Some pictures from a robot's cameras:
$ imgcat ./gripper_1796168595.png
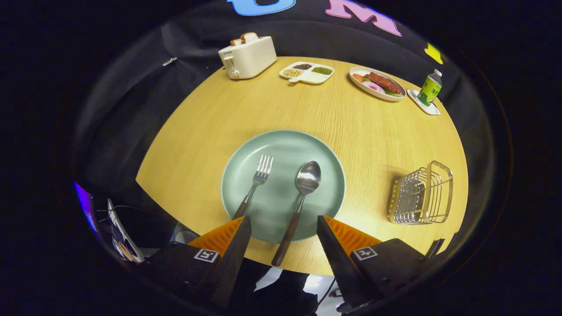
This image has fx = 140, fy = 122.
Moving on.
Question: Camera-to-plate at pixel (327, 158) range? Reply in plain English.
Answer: That's 23.6 centimetres.

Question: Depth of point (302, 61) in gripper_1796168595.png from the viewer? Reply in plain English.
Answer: 46.6 centimetres, roughly.

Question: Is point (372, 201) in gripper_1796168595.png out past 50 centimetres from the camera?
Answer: nope

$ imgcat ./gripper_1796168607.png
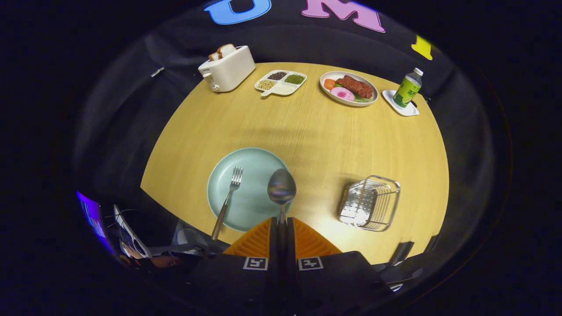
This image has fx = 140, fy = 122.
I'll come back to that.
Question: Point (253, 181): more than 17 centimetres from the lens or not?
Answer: yep

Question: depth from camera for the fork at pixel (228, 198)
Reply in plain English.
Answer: Estimated at 30.6 centimetres.

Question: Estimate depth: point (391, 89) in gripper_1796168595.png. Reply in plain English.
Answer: The camera is 28.3 centimetres from point (391, 89) in gripper_1796168595.png.

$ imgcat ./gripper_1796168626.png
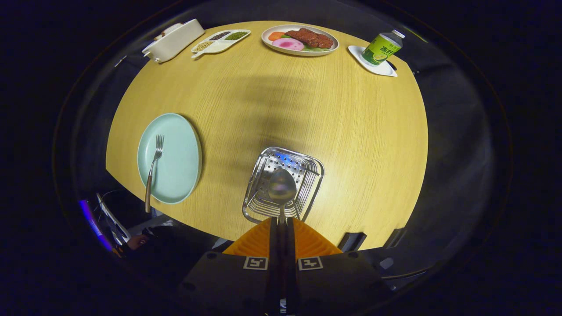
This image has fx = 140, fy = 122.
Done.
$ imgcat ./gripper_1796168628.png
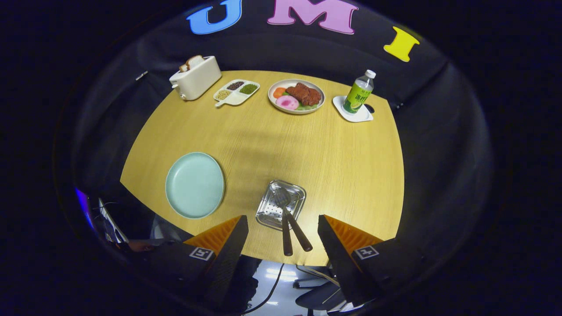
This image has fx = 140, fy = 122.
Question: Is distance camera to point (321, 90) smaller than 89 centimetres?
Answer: yep

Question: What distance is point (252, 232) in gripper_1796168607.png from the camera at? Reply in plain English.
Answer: Point (252, 232) in gripper_1796168607.png sits about 10.5 centimetres away.

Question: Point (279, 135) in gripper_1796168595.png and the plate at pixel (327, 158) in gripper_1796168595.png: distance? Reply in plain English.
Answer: Looks like 9.8 centimetres.

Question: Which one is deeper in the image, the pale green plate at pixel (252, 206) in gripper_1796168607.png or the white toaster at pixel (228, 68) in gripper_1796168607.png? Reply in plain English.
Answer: The white toaster is further away.

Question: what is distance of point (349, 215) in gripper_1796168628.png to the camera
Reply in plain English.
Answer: 31.6 centimetres from the camera.

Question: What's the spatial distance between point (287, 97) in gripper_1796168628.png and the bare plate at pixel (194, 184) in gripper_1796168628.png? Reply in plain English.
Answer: About 43.4 centimetres.

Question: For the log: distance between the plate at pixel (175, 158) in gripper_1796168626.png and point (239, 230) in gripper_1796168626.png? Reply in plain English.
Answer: It's about 22.2 centimetres.

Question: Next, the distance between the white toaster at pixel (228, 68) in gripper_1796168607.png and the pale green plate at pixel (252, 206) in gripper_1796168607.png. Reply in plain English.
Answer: Approximately 51.5 centimetres.

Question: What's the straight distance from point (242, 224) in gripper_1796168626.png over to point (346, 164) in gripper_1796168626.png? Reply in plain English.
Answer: Close to 24.3 centimetres.

